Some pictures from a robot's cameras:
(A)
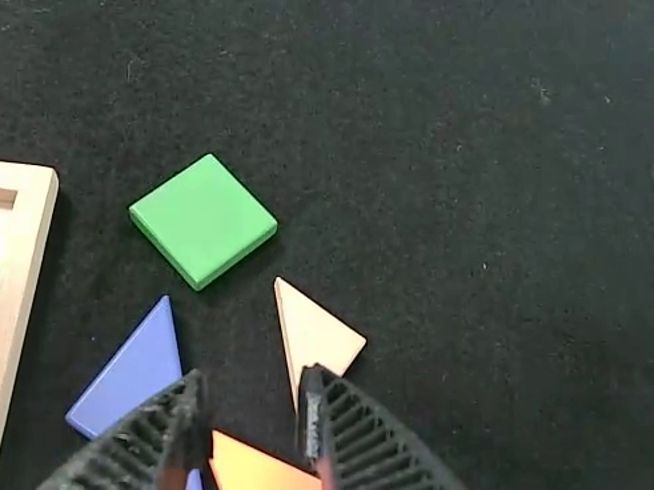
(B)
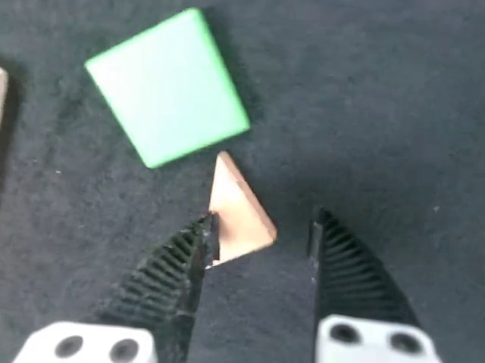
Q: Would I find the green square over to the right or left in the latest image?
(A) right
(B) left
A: (B) left
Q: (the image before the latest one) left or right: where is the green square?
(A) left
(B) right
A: (A) left
